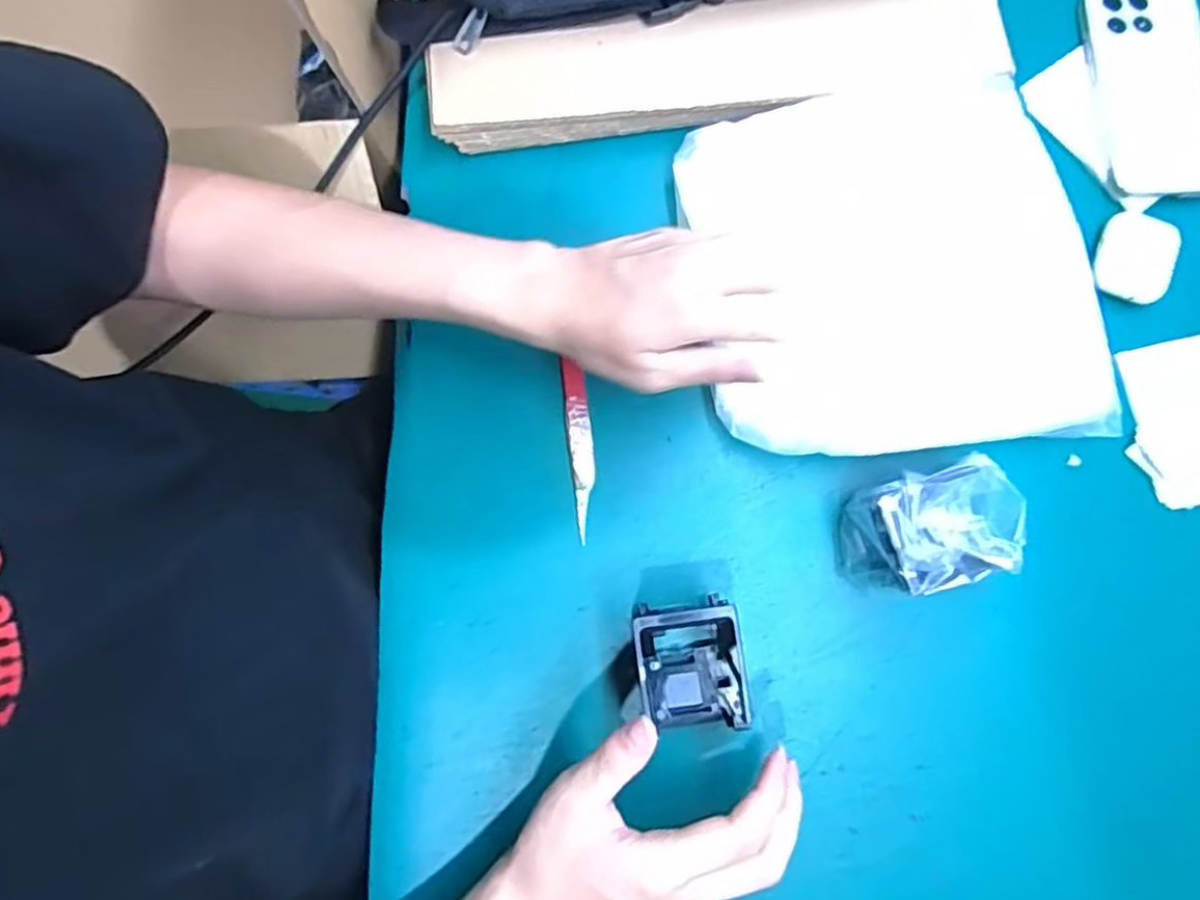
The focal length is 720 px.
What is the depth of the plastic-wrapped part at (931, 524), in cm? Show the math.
Edge pixels: (837, 552), (1026, 504)
True size: about 11.3 cm
Size in pixels = sqrt((1026 - 837)^2 + (552 - 504)^2) = 195 px
Depth = focal length * true size / size in pixels = 720 * 11.3 / 195 = 41.7 cm
